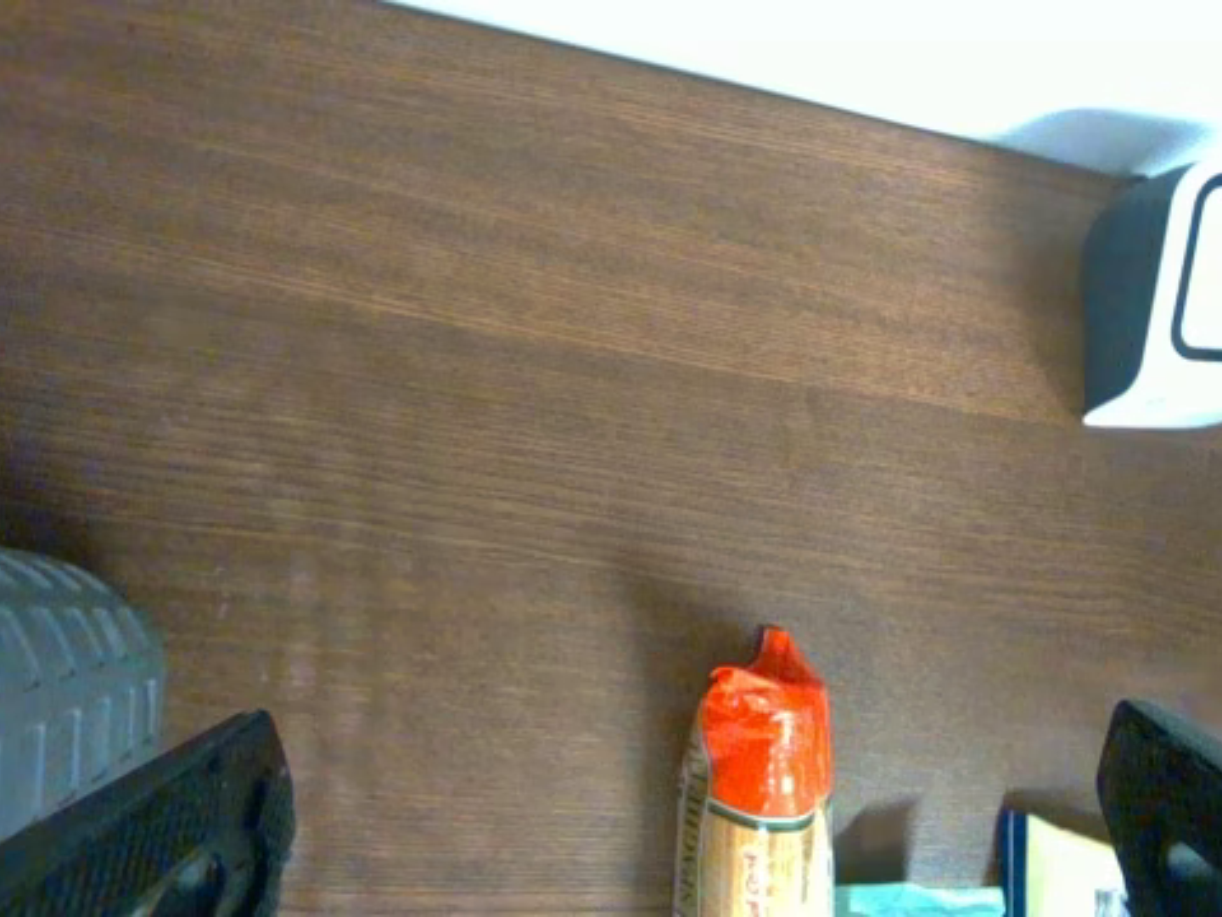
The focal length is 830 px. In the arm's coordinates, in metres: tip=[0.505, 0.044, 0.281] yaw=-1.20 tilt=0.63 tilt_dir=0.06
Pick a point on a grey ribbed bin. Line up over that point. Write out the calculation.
Grey ribbed bin: at (21, 653)
Spot straight below the gripper: (555, 618)
Gap right in the picture ≈ -0.155 m
Gap up in the picture ≈ -0.004 m
Picture right, in the arm's axes = (cos(yaw), sin(yaw)) = (cos(-1.20), sin(-1.20)) = (0.362, -0.932)
Picture up, in the arm's axes = (-sin(yaw), cos(yaw)) = (0.932, 0.362)
Move = gap right × picture right + gap up × picture up = -0.155 × (0.362, -0.932) + (-0.004) × (0.932, 0.362) = (-0.060, 0.143) m
New position = tip + move = (0.505, 0.044) + (-0.060, 0.143) = (0.445, 0.187) m
Length of the move = √((-0.060)² + 0.143²) = 0.155 m
Lined up before moving (within 0.02 m)? 0.155 ≥ 0.02, so no
